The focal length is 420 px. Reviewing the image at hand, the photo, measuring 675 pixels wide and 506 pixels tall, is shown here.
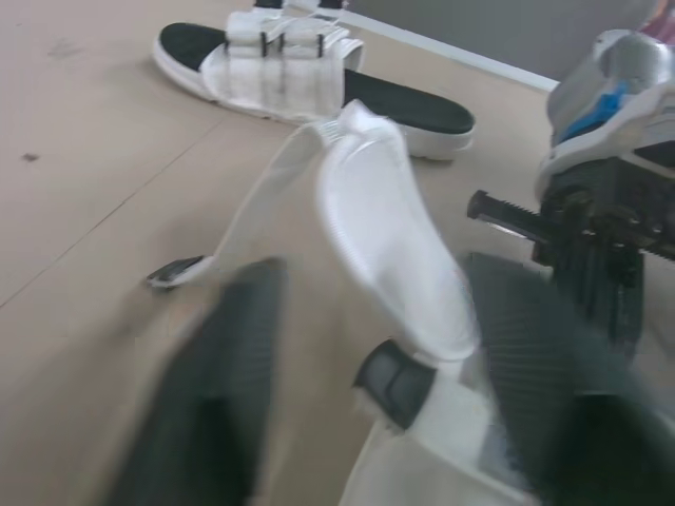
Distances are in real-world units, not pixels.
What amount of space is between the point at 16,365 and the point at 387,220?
0.440 feet

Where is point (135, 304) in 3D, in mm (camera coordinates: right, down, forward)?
(-83, 22, 168)

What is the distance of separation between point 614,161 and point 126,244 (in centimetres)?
21.7

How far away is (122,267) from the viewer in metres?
0.18

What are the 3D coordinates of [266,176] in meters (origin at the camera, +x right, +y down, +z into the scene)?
(-0.024, -0.024, 0.136)

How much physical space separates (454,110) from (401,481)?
303 mm

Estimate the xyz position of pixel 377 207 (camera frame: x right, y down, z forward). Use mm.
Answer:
(11, -13, 129)

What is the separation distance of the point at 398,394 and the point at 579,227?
0.13 meters

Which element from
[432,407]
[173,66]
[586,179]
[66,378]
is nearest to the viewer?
[432,407]

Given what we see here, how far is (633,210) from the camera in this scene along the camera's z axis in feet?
0.55

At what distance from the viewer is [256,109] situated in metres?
0.30

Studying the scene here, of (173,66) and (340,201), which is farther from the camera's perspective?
(173,66)

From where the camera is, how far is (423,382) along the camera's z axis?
0.11 m

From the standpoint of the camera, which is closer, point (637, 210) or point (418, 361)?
point (418, 361)

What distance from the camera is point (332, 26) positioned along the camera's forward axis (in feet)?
0.95

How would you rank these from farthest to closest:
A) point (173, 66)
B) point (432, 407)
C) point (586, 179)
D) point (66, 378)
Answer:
point (173, 66) → point (586, 179) → point (66, 378) → point (432, 407)

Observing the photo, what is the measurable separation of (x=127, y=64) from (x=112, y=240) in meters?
0.21

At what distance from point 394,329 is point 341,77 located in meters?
0.22

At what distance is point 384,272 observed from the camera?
118mm

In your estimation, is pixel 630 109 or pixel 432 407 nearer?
pixel 432 407

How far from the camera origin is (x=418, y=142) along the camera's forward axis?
31.7 cm

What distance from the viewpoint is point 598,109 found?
0.21m

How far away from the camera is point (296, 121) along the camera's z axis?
30.7 centimetres
